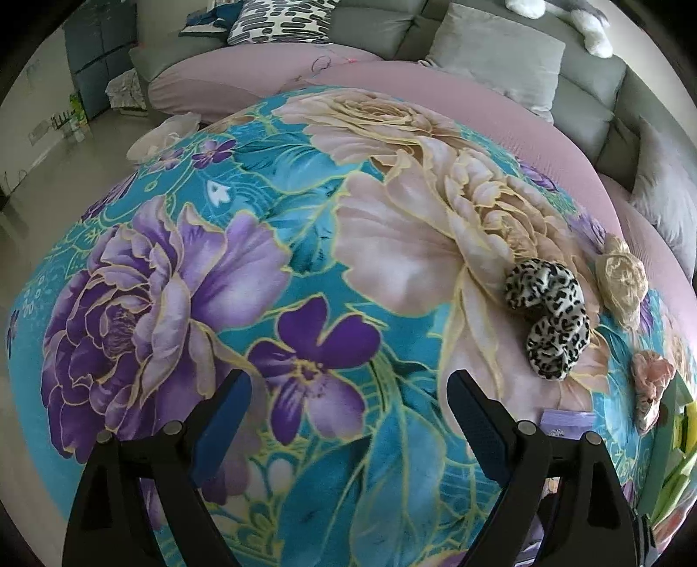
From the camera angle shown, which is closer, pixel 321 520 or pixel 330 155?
pixel 321 520

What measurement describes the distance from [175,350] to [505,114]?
2.067 ft

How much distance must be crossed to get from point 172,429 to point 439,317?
14.0 cm

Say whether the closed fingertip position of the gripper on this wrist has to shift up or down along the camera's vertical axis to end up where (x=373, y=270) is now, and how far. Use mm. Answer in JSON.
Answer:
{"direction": "up", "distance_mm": 52}

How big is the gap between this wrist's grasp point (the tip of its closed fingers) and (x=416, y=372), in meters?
0.036

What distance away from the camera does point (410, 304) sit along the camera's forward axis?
149 mm

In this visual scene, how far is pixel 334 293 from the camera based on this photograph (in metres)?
0.146

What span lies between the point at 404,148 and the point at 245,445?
0.258 meters

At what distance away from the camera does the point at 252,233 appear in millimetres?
161

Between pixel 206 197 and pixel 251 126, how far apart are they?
0.370 ft

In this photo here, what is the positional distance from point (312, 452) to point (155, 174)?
9.97 inches

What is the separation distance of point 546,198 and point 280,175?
288 millimetres

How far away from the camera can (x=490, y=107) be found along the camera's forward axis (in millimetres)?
374

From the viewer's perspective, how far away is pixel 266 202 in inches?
6.77

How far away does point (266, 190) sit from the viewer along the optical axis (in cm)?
17.6

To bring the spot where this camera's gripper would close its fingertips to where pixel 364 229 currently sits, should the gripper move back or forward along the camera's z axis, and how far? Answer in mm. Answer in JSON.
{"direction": "forward", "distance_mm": 36}

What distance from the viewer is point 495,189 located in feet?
0.699

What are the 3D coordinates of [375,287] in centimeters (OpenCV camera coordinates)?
(1.6, -0.7, 15.0)

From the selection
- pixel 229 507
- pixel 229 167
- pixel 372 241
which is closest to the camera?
pixel 229 507

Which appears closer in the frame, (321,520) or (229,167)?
(321,520)

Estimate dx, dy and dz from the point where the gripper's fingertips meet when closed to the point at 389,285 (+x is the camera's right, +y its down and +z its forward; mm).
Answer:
(24, -43, 21)

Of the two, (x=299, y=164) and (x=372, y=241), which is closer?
(x=372, y=241)

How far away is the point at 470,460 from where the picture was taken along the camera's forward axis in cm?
11.2

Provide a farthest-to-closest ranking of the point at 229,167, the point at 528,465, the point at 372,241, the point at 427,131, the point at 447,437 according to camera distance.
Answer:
the point at 427,131
the point at 229,167
the point at 372,241
the point at 447,437
the point at 528,465

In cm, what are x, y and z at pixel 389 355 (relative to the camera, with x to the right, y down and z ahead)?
(2.2, 2.8, 13.4)

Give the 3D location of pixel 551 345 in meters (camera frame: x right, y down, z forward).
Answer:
(0.123, 0.027, 0.125)

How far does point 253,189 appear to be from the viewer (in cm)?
17.6
